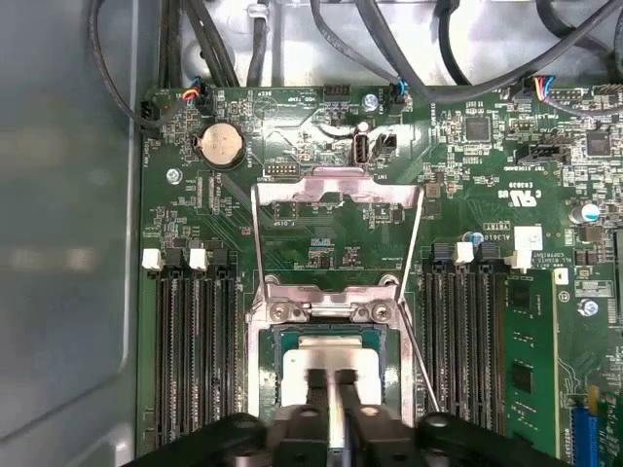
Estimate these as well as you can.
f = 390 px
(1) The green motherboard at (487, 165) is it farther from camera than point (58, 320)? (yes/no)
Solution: yes
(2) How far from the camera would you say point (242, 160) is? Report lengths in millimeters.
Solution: Estimated at 186 mm.
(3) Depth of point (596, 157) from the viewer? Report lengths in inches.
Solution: Around 7.2 in.
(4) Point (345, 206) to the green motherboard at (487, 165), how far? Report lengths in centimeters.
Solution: It comes to 7.1 cm.
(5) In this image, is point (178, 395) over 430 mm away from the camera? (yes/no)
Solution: no
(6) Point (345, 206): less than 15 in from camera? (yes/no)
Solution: yes
